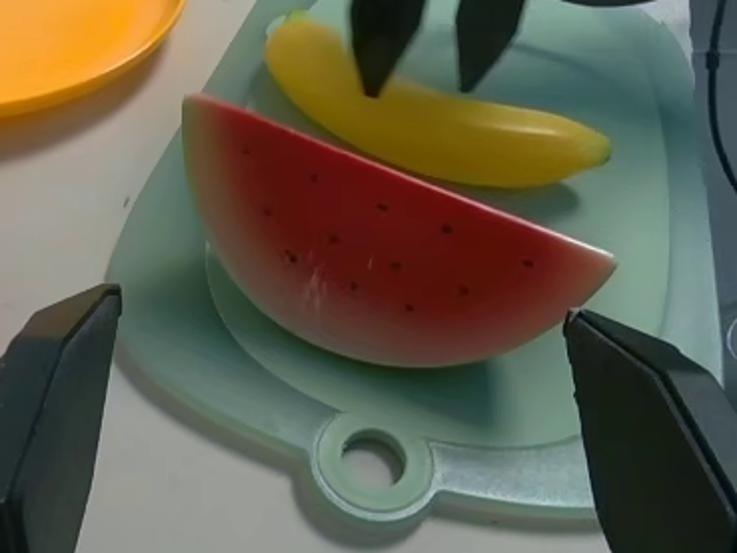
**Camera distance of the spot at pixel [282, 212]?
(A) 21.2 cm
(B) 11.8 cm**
(A)

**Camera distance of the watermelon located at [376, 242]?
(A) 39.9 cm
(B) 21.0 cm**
(B)

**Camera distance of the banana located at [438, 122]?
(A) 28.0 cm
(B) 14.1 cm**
(A)

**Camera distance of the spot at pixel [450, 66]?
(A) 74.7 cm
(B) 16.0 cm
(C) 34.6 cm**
(C)

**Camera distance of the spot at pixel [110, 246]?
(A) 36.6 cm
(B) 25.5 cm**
(B)

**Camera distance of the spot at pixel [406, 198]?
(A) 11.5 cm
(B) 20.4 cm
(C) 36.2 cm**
(B)

